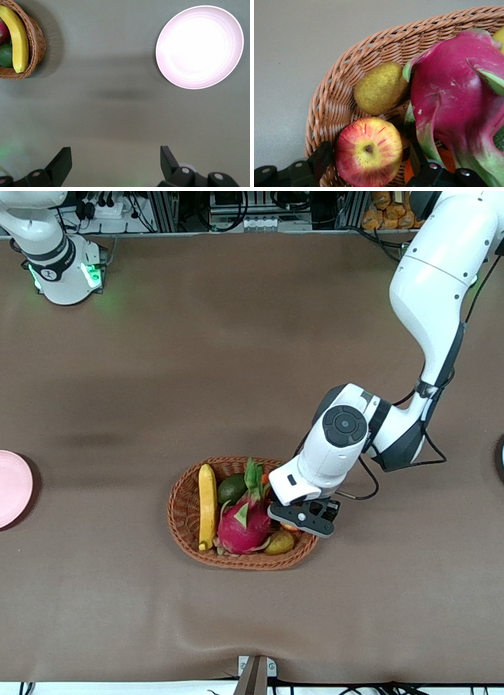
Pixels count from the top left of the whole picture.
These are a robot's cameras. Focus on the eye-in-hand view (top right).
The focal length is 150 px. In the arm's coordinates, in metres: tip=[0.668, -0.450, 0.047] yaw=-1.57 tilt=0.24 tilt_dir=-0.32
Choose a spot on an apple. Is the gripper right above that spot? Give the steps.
Apple: pixel (368, 152)
Spot straight below the gripper: (370, 152)
Offset right in the picture ≈ -0.002 m
Offset up in the picture ≈ 0.006 m
Picture right, in the arm's axes = (cos(yaw), sin(yaw)) = (cos(-1.57), sin(-1.57)) = (0.001, -1.000)
Picture up, in the arm's axes = (-sin(yaw), cos(yaw)) = (1.000, 0.001)
Move = offset right × picture right + offset up × picture up = -0.002 × (0.001, -1.000) + 0.006 × (1.000, 0.001) = (0.006, 0.002) m
Goal = tip + move = (0.668, -0.450) + (0.006, 0.002) = (0.674, -0.448) m
Length of the move = √(0.006² + 0.002²) = 0.006 m
Lined up (within 0.02 m)? 0.006 < 0.02, so yes
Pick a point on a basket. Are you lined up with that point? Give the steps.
Basket: pixel (328, 113)
Spot straight below the gripper: (370, 152)
Offset right in the picture ≈ -0.044 m
Offset up in the picture ≈ 0.043 m
Picture right, in the arm's axes = (cos(yaw), sin(yaw)) = (cos(-1.57), sin(-1.57)) = (0.001, -1.000)
Picture up, in the arm's axes = (-sin(yaw), cos(yaw)) = (1.000, 0.001)
Move = offset right × picture right + offset up × picture up = -0.044 × (0.001, -1.000) + 0.043 × (1.000, 0.001) = (0.043, 0.044) m
Goal = tip + move = (0.668, -0.450) + (0.043, 0.044) = (0.711, -0.406) m
Length of the move = √(0.043² + 0.044²) = 0.062 m
Lined up (within 0.02 m)? 0.062 ≥ 0.02, so no
